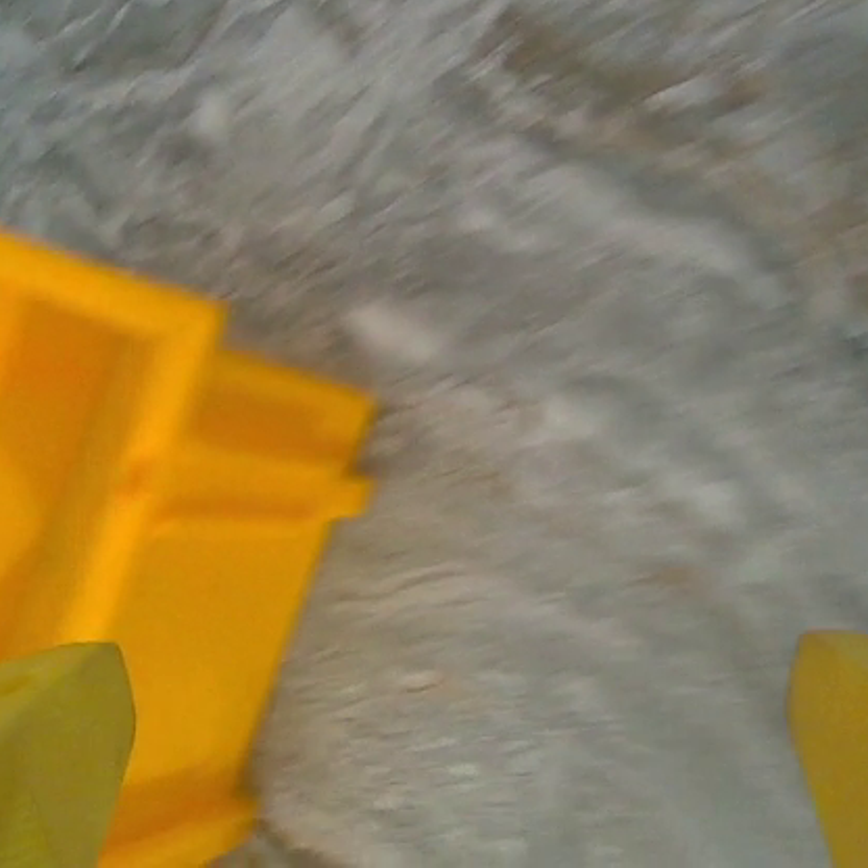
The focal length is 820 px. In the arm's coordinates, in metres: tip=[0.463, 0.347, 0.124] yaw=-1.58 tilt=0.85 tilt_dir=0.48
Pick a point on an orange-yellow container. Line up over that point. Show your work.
Orange-yellow container: at (34, 466)
Going straight down, the gripper lands at: (670, 640)
Gap right in the picture ~ -0.184 m
Gap up in the picture ~ 0.051 m
Picture right, in the arm's axes = (cos(yaw), sin(yaw)) = (cos(-1.58), sin(-1.58)) = (-0.009, -1.000)
Picture up, in the arm's axes = (-sin(yaw), cos(yaw)) = (1.000, -0.009)
Move = gap right * picture right + gap up * picture up = -0.184 * (-0.009, -1.000) + 0.051 * (1.000, -0.009) = (0.053, 0.184) m
Goal = tip + move = (0.463, 0.347) + (0.053, 0.184) = (0.516, 0.531) m
Length of the move = sqrt(0.053**2 + 0.184**2) = 0.191 m
Already lined up (within 0.02 m)? 0.191 >= 0.02, so no
